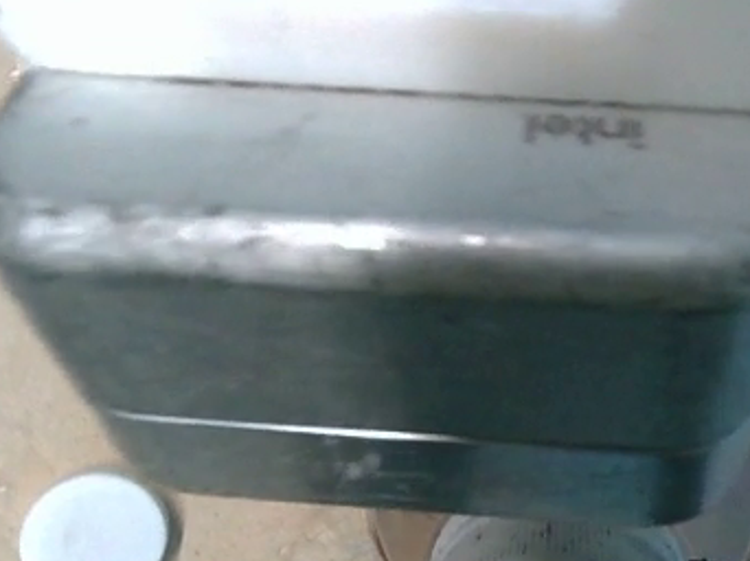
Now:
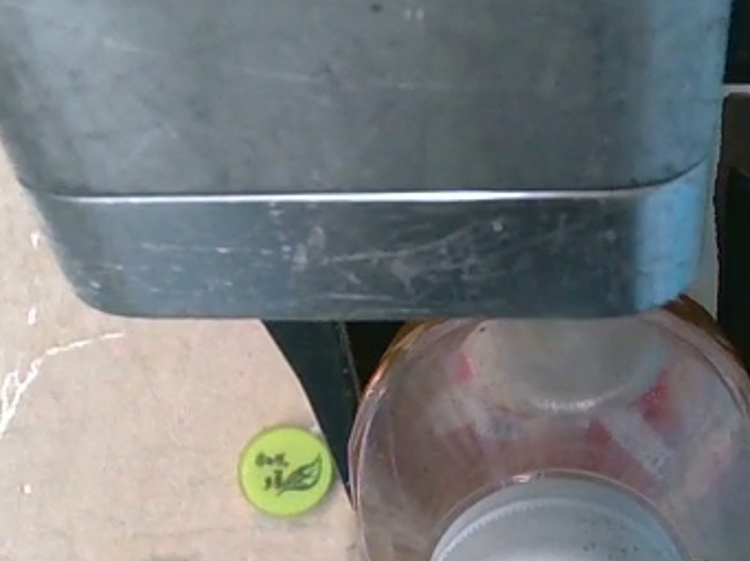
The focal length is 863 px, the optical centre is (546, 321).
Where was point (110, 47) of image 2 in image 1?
moved
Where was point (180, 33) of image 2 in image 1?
moved
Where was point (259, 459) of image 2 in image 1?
hidden
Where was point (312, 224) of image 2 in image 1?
moved
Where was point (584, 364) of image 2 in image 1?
hidden
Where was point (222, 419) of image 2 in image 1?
hidden
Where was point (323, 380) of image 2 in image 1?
moved
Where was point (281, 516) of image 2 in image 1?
hidden
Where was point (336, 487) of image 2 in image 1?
hidden
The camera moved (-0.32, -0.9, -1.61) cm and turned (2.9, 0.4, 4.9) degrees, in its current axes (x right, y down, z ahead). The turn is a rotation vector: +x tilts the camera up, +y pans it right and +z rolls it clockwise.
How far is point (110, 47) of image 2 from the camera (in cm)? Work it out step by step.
Same point in image 1: it moved, so can't triangulate
Depth by eye: about 5.8 cm
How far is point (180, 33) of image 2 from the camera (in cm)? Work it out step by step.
Same point in image 1: it moved, so can't triangulate
Depth by eye: about 5.7 cm
